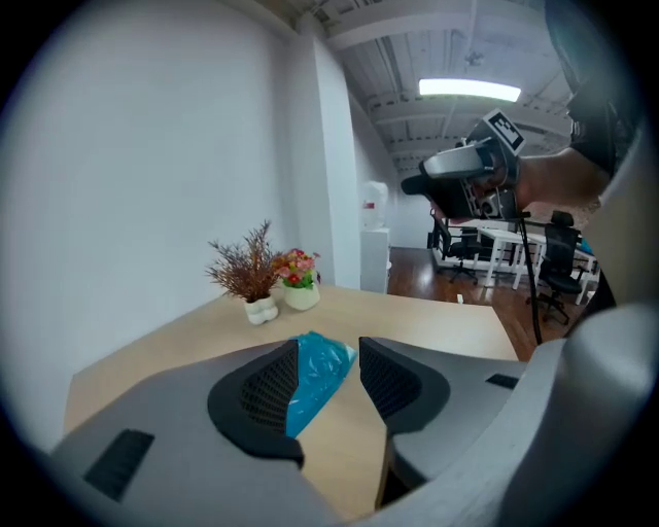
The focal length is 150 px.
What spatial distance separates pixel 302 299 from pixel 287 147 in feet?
3.190

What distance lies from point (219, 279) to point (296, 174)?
2.724ft

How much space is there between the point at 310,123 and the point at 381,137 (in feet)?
9.808

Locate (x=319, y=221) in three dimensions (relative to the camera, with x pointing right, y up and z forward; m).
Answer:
(-0.047, 0.247, 0.946)

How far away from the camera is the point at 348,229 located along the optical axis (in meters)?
1.125

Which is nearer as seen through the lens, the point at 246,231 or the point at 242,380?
the point at 242,380

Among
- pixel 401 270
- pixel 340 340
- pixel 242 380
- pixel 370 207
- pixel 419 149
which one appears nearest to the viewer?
pixel 242 380

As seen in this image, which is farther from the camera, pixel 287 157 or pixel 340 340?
pixel 287 157

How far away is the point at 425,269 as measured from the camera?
237.7 centimetres

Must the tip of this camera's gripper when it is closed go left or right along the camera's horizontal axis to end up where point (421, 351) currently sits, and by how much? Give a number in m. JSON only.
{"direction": "right", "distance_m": 0.040}

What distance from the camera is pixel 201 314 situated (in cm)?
48.6

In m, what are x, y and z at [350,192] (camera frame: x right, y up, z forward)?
(0.178, 0.522, 1.120)

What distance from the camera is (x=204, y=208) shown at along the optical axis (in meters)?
0.538

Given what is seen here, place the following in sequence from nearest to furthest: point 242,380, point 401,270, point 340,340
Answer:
point 242,380
point 340,340
point 401,270

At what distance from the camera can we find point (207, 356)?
30.7cm

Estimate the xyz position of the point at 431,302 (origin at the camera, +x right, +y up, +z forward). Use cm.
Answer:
(34.4, -13.4, 44.6)

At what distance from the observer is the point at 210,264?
22.93 inches

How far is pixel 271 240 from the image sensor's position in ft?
2.840

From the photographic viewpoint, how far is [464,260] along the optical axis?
6.198 ft

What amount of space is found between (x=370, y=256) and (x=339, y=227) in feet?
1.992

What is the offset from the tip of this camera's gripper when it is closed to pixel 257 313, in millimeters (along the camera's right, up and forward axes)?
(-211, -100, 312)

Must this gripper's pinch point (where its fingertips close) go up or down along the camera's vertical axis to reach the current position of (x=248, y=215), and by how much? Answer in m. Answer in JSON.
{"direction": "up", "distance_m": 0.287}

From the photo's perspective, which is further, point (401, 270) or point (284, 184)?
point (401, 270)

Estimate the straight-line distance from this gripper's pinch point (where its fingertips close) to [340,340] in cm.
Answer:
29.0

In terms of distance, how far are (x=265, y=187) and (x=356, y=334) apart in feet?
2.757

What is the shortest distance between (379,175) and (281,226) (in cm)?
259.8

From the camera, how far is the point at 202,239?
0.546 m
